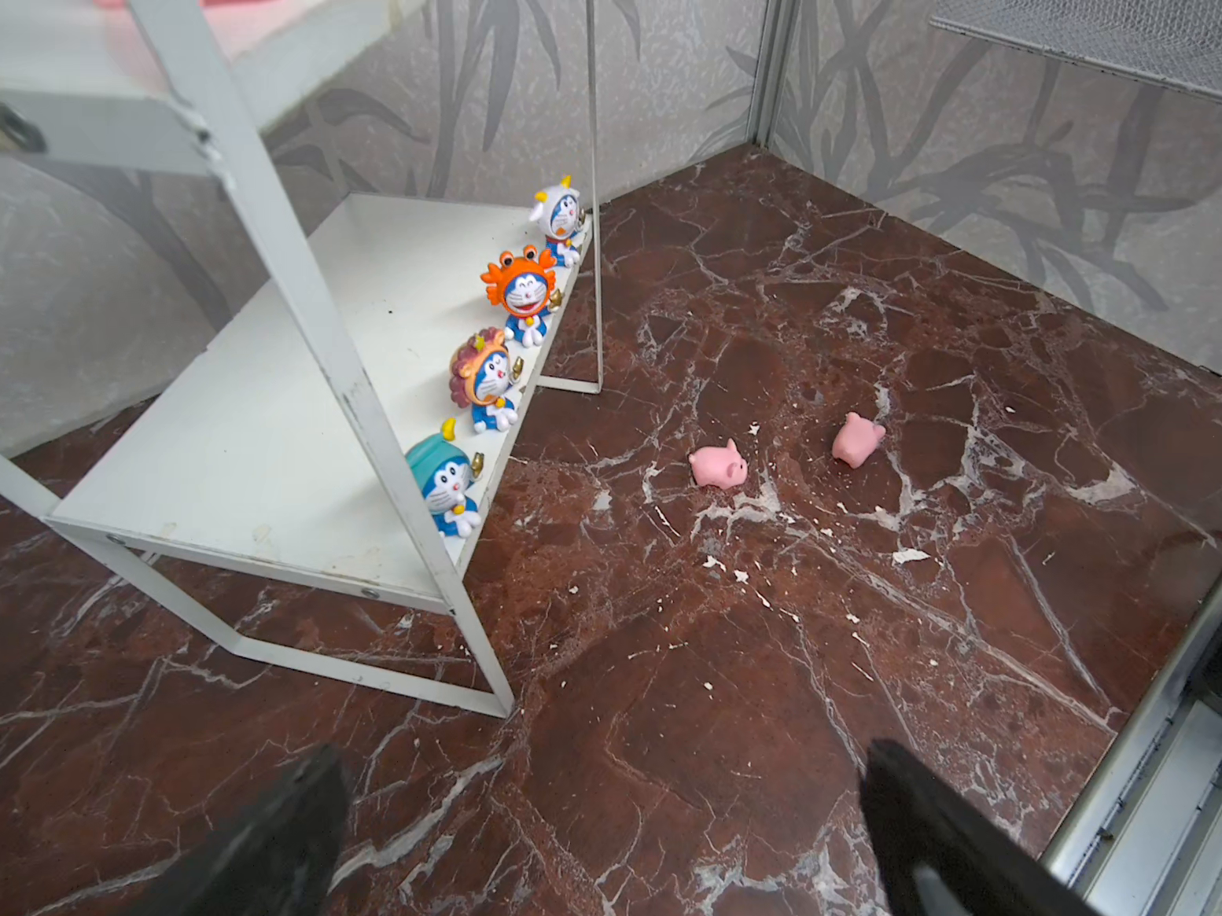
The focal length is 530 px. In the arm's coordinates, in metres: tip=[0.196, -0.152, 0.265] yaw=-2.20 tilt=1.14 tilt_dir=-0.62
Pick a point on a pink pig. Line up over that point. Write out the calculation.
Pink pig: pixel (721, 469)
Going straight down, the gripper lands at: (611, 878)
Gap right in the picture ≈ 0.096 m
Gap up in the picture ≈ 0.253 m
Picture right, in the arm's axes = (cos(yaw), sin(yaw)) = (cos(-2.20), sin(-2.20)) = (-0.589, -0.808)
Picture up, in the arm's axes = (-sin(yaw), cos(yaw)) = (0.808, -0.589)
Move = gap right * picture right + gap up * picture up = 0.096 * (-0.589, -0.808) + 0.253 * (0.808, -0.589) = (0.148, -0.227) m
Target = tip + move = (0.196, -0.152) + (0.148, -0.227) = (0.344, -0.379) m
Distance to move = sqrt(0.148^2 + (-0.227)^2) = 0.271 m
Lined up before moving (within 0.02 m)? 0.271 >= 0.02, so no
